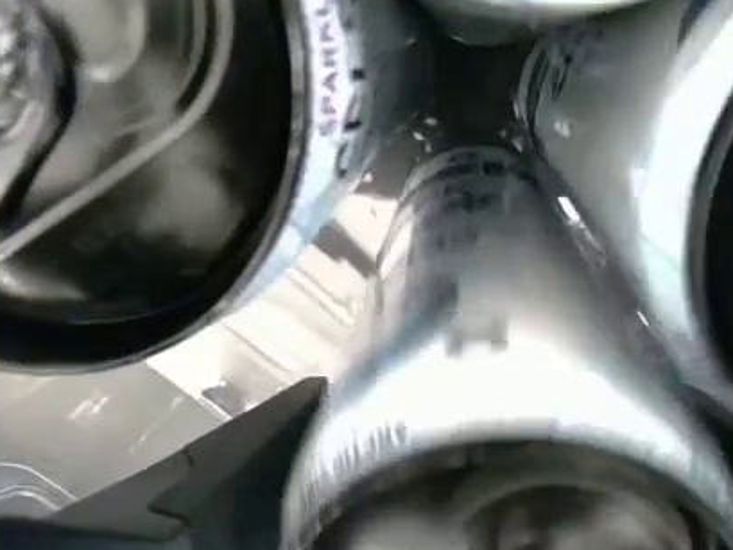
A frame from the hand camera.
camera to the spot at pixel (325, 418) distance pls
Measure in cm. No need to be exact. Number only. 8
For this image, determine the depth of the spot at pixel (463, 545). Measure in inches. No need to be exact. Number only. 3
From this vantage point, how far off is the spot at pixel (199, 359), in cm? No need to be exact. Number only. 25
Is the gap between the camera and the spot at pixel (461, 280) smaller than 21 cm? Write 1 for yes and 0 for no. 1
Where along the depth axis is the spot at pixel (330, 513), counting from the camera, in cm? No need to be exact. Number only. 6
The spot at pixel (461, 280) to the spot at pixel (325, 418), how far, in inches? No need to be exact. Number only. 1
